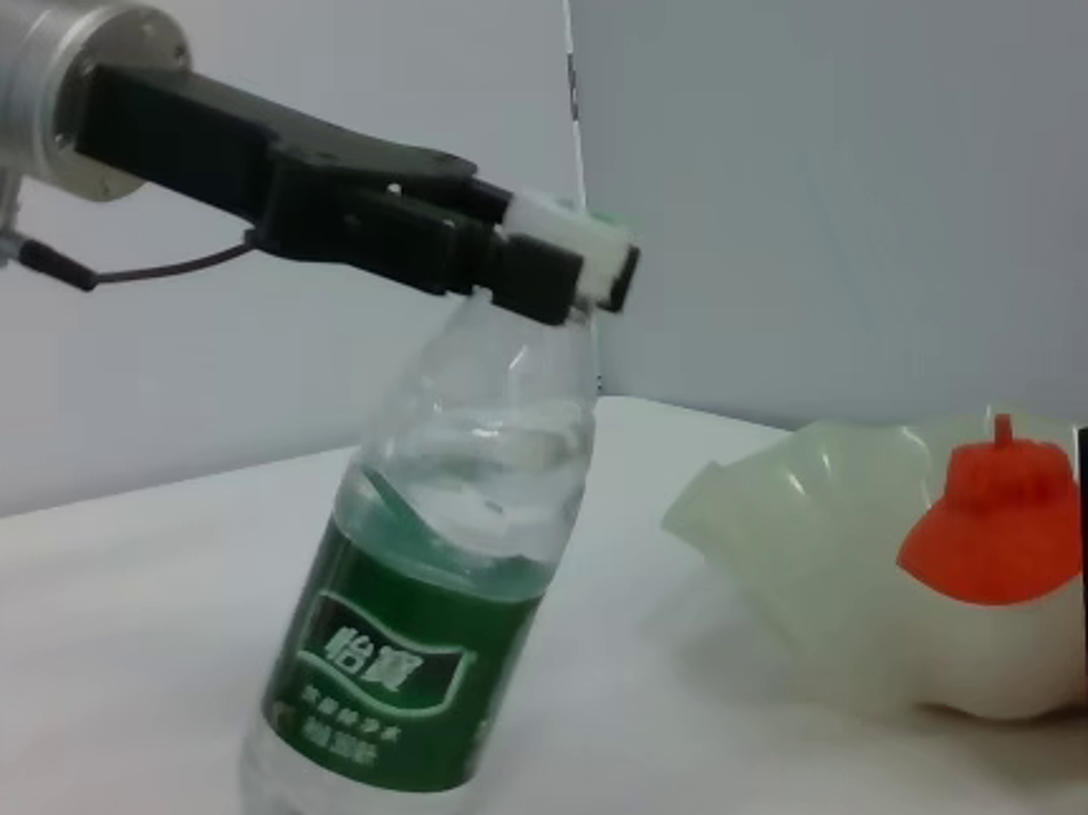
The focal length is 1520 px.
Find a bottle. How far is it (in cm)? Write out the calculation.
Pixel: (463, 483)
Opposite edges: (333, 513), (543, 591)
Apparent span = √((543 - 333)² + (591 - 513)²) = 224 px
Physical span ≈ 5.6 cm
Distance from the camera = focal length · physical span / apparent span = 1520 · 5.6 / 224 = 38.0 cm
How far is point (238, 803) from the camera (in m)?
0.46
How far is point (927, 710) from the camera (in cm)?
48.0
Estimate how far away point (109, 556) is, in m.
0.73
